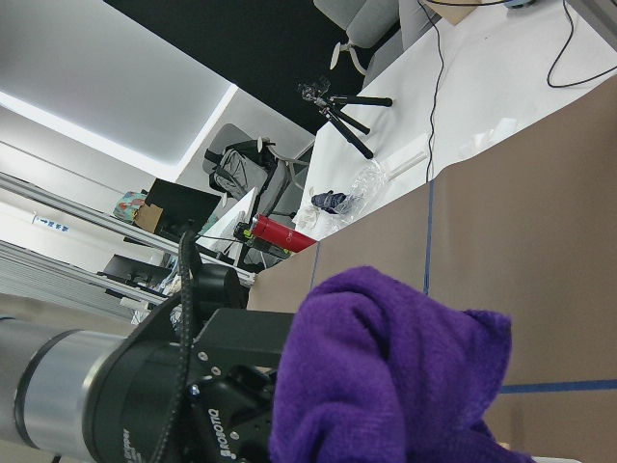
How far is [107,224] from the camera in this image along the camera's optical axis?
1.256 m

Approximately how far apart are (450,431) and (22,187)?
126.8 cm

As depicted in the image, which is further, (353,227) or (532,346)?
(353,227)

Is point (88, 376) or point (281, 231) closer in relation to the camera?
point (88, 376)

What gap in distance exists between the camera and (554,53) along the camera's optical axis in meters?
0.868

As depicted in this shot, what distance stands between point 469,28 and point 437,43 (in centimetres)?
11.9

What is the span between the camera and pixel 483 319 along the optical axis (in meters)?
0.189

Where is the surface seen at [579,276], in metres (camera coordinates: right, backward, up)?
(0.328, -0.540, -0.056)

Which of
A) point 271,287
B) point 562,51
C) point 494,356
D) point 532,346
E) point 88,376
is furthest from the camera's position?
point 271,287

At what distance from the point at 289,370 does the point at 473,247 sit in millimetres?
604

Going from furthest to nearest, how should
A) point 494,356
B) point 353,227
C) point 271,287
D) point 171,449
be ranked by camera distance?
point 271,287 > point 353,227 > point 171,449 > point 494,356

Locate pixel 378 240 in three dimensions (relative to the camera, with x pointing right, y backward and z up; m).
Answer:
(0.146, -0.950, -0.023)

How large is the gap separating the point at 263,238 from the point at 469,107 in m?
0.674

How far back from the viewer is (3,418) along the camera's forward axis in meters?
0.246

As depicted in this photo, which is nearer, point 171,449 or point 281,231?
point 171,449

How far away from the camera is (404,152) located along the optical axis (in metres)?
1.189

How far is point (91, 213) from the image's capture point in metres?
1.233

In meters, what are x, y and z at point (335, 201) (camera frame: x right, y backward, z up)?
(0.078, -1.370, 0.089)

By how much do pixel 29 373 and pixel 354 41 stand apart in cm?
253.9

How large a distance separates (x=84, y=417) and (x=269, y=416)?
0.099 meters

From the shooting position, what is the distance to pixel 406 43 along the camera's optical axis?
1.485m

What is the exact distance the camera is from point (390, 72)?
4.783 feet

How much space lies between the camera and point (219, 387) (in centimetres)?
21.4
